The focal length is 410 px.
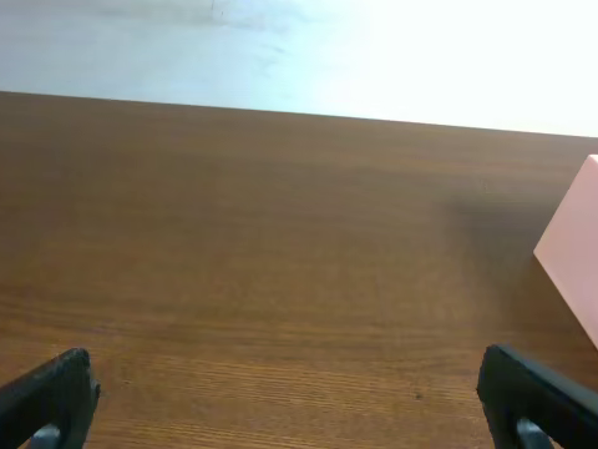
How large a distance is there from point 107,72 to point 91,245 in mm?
354

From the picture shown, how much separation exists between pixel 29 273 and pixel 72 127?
0.279m

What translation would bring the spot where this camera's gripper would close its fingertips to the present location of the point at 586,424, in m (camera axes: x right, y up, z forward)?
(0.048, 0.002, -0.031)

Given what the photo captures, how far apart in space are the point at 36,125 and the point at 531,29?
66.4 cm

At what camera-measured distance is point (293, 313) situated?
1.016ft

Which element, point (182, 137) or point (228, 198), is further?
point (182, 137)

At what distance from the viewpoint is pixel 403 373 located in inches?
10.86

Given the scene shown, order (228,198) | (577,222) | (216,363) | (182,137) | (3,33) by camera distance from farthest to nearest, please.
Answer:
(3,33)
(182,137)
(228,198)
(577,222)
(216,363)

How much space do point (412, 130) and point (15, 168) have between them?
0.509 meters

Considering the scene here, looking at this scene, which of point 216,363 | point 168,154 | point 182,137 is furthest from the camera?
point 182,137

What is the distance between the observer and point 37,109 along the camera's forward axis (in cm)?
57.3

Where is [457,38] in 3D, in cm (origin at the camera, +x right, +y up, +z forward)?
(21.1, 24.8, 53.9)

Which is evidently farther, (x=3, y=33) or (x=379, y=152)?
(x=3, y=33)

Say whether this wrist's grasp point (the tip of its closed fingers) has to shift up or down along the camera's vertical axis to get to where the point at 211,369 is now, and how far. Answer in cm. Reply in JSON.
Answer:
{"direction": "down", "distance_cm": 6.3}

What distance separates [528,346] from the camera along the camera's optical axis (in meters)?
0.300

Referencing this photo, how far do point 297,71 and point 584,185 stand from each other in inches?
15.37

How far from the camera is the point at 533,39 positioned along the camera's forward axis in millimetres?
533

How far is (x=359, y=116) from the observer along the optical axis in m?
0.613

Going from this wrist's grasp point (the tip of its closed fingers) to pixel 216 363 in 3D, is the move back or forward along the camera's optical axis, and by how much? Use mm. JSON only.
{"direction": "forward", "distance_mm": 177}

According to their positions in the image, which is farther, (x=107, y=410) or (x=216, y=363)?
(x=216, y=363)

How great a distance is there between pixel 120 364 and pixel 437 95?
0.532 metres

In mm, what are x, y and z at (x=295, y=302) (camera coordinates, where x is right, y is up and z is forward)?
(-3, -61, 319)

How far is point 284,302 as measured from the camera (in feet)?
1.043

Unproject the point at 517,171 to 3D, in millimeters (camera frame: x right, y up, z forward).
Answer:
(274, 66, 510)

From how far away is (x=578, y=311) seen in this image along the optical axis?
32.4 centimetres

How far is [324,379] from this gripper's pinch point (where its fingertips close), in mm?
187

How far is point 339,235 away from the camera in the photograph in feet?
1.276
